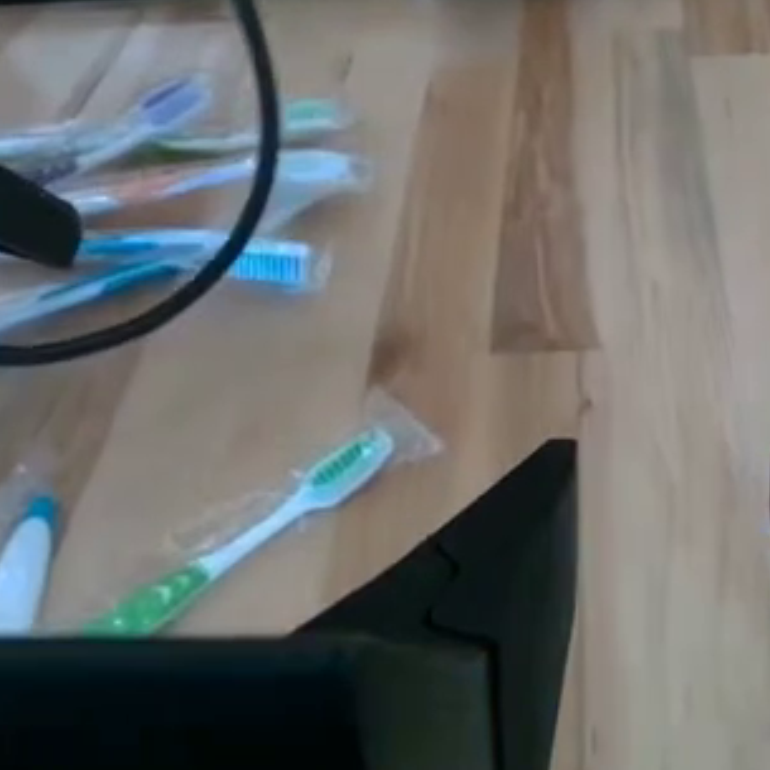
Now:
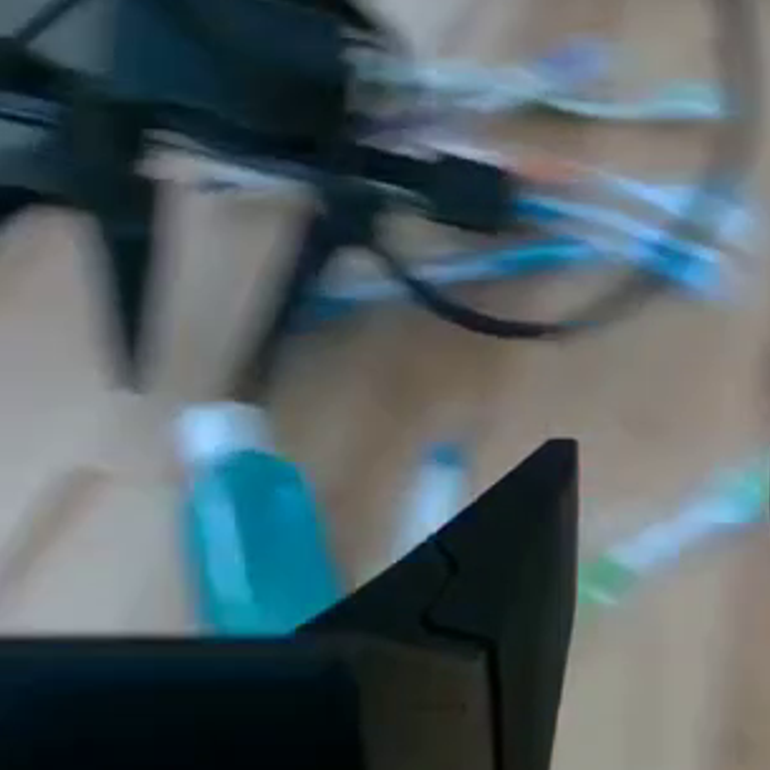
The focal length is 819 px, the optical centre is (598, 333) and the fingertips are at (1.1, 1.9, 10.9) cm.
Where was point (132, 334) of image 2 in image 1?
out of view
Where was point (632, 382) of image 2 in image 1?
[233, 392]
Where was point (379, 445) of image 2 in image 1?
out of view
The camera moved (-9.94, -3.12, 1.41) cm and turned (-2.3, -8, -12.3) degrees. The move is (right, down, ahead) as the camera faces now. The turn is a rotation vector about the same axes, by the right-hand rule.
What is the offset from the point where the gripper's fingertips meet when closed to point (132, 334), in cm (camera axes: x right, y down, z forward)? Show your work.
Same point in image 1: out of view, so can't triangulate
Depth ≈ 25.8 cm
Right of the camera = (x - centre x) * depth / focal length = (132 - 598) * 25.8 / 819 = -14.7 cm
Down from the camera = (y - centre y) * depth / focal length = (334 - 333) * 25.8 / 819 = 0.0 cm
From the fingertips = (right, down, depth) - fingertips = (-14.7, 0.0, 25.8) - (1.1, 1.9, 10.9) = (-15.8, -1.9, 14.9) cm
Between the fingers? no
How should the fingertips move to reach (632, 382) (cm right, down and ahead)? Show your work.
Same point in image 1: (233, 392)
Lens distortion: small
With the camera's turn undone = (233, 392) rotated by (2.3, 8, 12.3) degrees = (362, 294)
Shift in x = 362 - 632 = -270 px
Pixels from centre = 362 - 598 = -236 px
Depth = (focal length * move right - pixels from centre * move ahead) / shift = (819 * (-9.94) - (-236) * 1.41) / (-270) = (-8140.86 - (-332.76)) / (-270) = -7808.1 / (-270) = 28.9 cm
Right of the camera = (x - centre x) * depth / focal length = (632 - 598) * 28.9 / 819 = 1.2 cm
Down from the camera = (y - centre y) * depth / focal length = (382 - 333) * 28.9 / 819 = 1.7 cm
From the fingertips = (right, down, depth) - fingertips = (1.2, 1.7, 28.9) - (1.1, 1.9, 10.9) = (0.1, -0.2, 18.0) cm
Between the fingers? no
